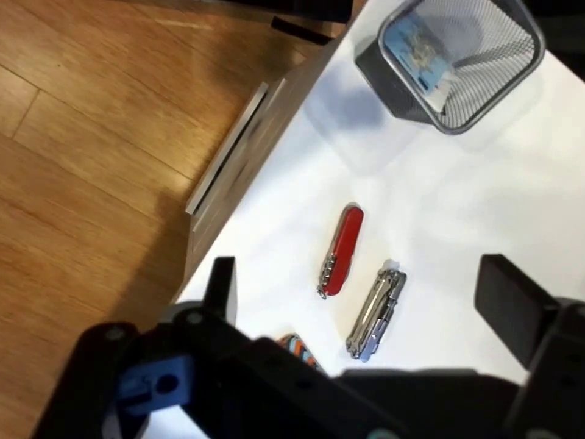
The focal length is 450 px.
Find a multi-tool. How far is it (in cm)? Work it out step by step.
Position in the image: (362, 342)
Endpoints: (354, 358), (398, 266)
Size in the image = √((398 − 354)² + (358 − 266)²) = 102 px
Real size ≈ 10.4 cm
Depth = focal length × real size / size in the image = 450 × 10.4 / 102 = 45.9 cm
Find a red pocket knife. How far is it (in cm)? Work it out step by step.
Position in the image: (335, 269)
Endpoints: (325, 298), (356, 204)
Size in the image = √((356 − 325)² + (298 − 204)²) = 99 px
Real size ≈ 9.5 cm
Depth = focal length × real size / size in the image = 450 × 9.5 / 99 = 43.2 cm
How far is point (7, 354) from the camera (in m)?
1.26
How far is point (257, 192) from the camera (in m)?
0.42
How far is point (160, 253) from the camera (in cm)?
127.4
